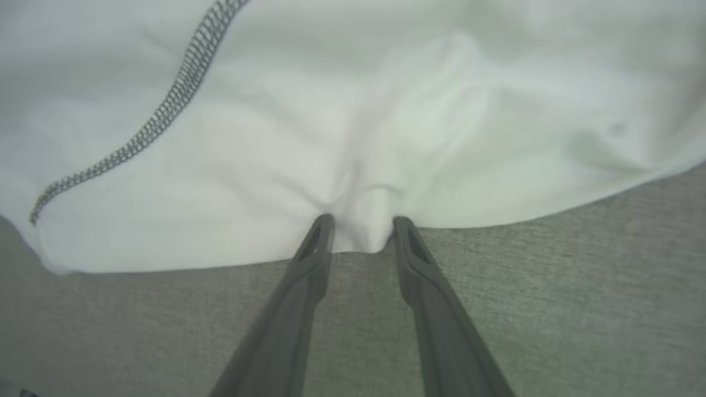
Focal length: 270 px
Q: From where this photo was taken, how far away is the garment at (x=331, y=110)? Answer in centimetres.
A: around 10.1 cm
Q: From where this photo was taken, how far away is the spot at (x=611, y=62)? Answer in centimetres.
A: around 8.3 cm
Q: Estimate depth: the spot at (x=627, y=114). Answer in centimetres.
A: around 8.3 cm
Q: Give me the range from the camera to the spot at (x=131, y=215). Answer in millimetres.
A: around 119 mm
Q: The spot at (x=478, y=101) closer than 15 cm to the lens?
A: yes
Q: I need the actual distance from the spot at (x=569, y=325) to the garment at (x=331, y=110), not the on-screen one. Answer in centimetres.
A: around 10.7 cm
